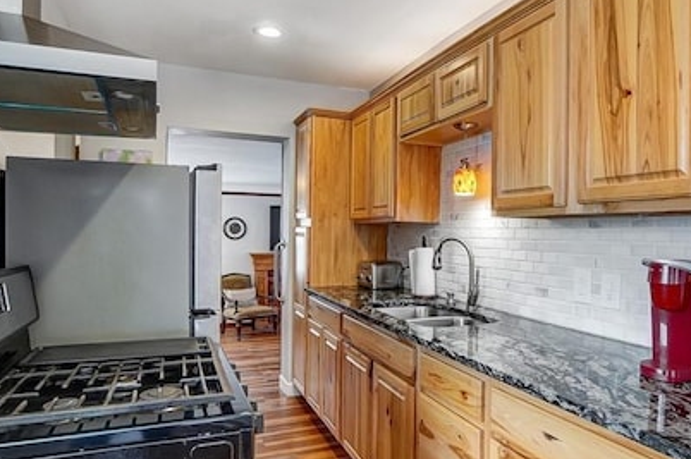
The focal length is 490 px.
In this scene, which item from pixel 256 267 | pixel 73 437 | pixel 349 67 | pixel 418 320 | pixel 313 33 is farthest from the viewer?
pixel 256 267

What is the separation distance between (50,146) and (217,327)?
1.14m

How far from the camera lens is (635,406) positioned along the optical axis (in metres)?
1.12

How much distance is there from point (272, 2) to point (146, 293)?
1.67 m

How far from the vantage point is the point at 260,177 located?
8.16 m

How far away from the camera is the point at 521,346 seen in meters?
1.77

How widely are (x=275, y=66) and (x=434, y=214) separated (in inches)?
65.3

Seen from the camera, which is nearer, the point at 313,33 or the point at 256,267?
the point at 313,33

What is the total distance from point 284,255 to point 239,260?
500 centimetres

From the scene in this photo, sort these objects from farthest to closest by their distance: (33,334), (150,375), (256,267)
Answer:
(256,267) > (33,334) > (150,375)

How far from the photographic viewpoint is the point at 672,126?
4.21 feet

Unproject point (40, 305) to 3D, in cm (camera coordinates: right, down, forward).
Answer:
(-102, 26, 180)

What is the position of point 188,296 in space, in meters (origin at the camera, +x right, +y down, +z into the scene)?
(-0.59, 0.26, 1.97)

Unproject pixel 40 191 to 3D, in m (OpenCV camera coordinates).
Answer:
(-1.01, -0.13, 1.79)

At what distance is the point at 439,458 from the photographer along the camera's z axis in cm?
185

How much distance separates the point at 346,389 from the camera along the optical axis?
2.84 m

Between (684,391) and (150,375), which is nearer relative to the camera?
(684,391)

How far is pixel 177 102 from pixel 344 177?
1369 millimetres

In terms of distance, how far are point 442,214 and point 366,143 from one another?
2.56 ft

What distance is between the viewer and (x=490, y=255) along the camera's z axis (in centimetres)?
263

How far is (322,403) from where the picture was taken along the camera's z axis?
3309mm

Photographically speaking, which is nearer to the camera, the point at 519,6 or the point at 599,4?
the point at 599,4

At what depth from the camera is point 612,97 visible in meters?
1.48
